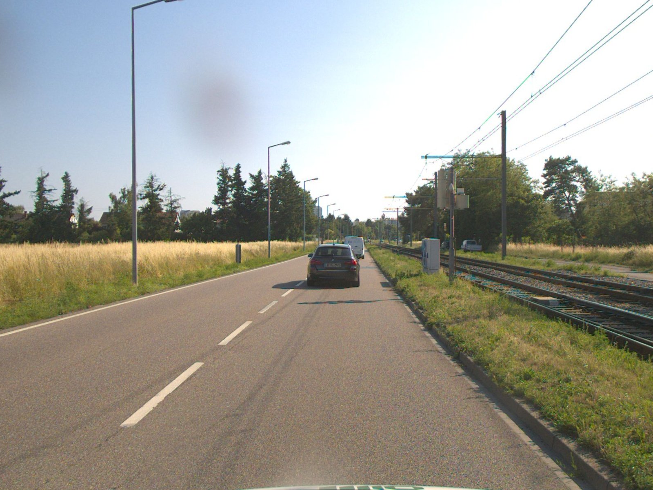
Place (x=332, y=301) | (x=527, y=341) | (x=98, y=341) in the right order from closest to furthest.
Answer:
(x=527, y=341) → (x=98, y=341) → (x=332, y=301)

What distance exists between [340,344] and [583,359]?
162 inches

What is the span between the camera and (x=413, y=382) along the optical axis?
749cm

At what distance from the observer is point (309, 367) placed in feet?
27.3

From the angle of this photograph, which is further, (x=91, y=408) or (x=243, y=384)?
(x=243, y=384)

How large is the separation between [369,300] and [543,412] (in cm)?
1241

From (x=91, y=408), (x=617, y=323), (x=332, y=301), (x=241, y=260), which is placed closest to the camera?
(x=91, y=408)

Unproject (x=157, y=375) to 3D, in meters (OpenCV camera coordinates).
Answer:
(-1.98, 1.45, 7.75)

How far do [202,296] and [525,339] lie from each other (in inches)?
465

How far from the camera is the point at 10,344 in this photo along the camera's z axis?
997 cm

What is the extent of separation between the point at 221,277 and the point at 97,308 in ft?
45.3

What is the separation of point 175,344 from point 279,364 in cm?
236

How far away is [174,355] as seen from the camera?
9.18 meters

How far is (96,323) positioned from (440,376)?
732 cm

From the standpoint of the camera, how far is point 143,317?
13.6 meters

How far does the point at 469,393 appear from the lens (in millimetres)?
6957

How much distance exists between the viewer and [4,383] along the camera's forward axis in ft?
23.7

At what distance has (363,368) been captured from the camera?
8.38 m

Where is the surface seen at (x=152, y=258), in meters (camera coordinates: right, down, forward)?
(-6.85, 0.50, 26.04)

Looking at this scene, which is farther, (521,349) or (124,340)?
(124,340)

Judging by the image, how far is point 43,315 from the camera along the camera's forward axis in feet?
42.7

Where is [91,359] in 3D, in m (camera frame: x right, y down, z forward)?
(-3.11, 1.44, 8.77)

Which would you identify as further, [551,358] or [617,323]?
[617,323]
